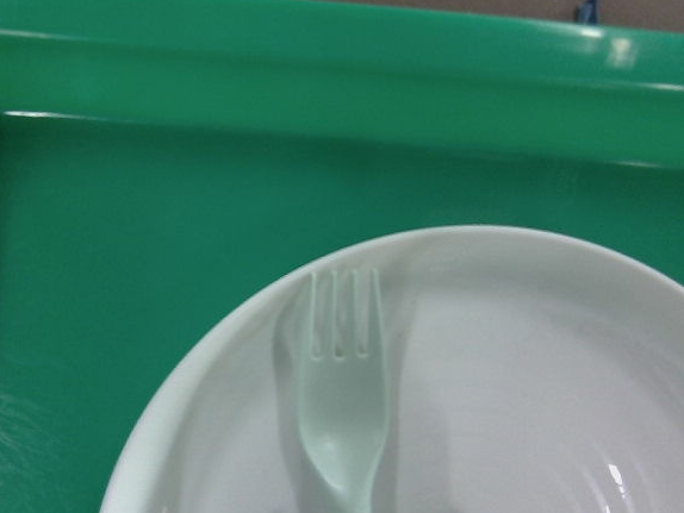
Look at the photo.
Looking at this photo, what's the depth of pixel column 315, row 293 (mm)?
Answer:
143 mm
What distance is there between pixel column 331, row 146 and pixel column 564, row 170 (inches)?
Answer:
2.6 in
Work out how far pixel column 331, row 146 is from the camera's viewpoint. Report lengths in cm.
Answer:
15.5 cm
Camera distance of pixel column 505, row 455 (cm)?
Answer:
15.0 cm
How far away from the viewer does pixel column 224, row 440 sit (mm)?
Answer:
143 mm
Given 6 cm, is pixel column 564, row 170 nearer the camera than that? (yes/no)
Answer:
No
